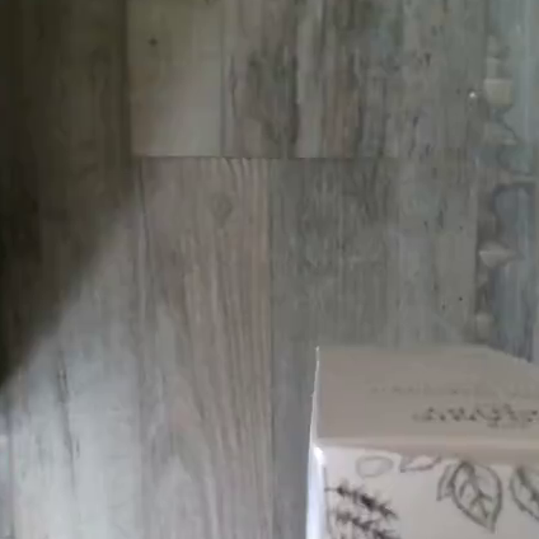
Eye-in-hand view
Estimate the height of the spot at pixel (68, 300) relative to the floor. 0.000 meters
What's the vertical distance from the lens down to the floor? 0.533 meters
